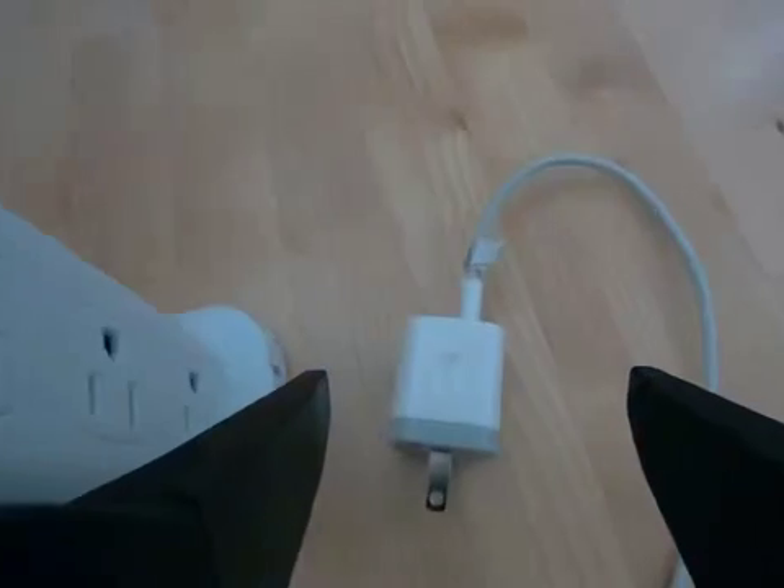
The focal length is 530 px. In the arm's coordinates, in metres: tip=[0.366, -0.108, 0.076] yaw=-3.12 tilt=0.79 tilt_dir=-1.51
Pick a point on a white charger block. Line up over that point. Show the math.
White charger block: pixel (448, 383)
Going straight down, the gripper lands at: (468, 428)
Offset right in the image ≈ -0.006 m
Offset up in the image ≈ 0.013 m
Image right, in the arm's axes = (cos(yaw), sin(yaw)) = (cos(-3.12), sin(-3.12)) = (-1.000, -0.022)
Image up, in the arm's axes = (-sin(yaw), cos(yaw)) = (0.022, -1.000)
Move = offset right × image right + offset up × image up = -0.006 × (-1.000, -0.022) + 0.013 × (0.022, -1.000) = (0.006, -0.013) m
Target = tip + move = (0.366, -0.108) + (0.006, -0.013) = (0.372, -0.121) m
Length of the move = √(0.006² + (-0.013)²) = 0.014 m
Already lined up (within 0.02 m)? 0.014 < 0.02, so yes
